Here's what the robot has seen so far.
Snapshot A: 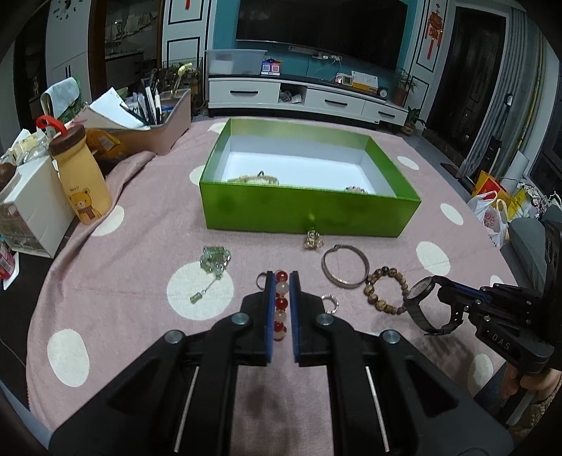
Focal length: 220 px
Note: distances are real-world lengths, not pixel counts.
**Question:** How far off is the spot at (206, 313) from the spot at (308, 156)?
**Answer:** 342 mm

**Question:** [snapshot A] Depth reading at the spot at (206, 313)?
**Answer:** 188 mm

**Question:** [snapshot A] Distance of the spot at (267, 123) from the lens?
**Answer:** 361 mm

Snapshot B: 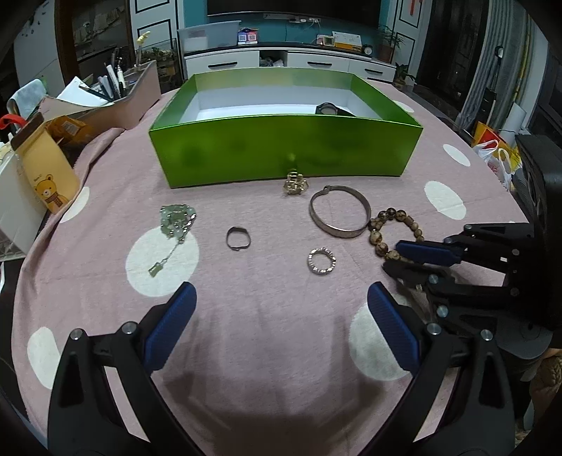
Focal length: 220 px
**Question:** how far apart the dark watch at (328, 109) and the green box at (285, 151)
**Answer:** 154 mm

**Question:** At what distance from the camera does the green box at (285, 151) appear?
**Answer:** 194 mm

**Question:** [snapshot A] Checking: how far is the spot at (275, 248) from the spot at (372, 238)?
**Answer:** 139 mm

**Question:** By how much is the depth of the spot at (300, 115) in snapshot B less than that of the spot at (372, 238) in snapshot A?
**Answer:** 122 mm

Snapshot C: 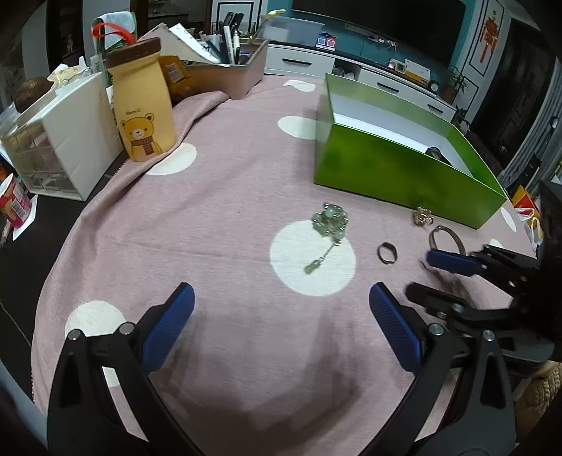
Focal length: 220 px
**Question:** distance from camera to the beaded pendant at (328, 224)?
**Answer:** 186 mm

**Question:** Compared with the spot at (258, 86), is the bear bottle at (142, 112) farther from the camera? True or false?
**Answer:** False

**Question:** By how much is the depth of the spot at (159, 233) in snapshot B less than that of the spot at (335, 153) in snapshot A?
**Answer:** 235 mm

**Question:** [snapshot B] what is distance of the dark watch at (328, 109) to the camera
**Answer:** 287 mm

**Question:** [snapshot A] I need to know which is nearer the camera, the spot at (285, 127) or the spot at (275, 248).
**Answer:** The spot at (275, 248)

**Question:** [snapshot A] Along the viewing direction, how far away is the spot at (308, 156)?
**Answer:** 416 mm

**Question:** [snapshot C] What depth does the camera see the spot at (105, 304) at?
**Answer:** 116 mm

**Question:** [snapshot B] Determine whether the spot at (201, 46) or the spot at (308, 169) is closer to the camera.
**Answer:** The spot at (308, 169)

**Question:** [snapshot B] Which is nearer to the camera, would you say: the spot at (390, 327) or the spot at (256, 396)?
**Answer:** The spot at (390, 327)

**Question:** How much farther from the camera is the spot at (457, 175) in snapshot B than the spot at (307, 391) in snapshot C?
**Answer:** 155 mm

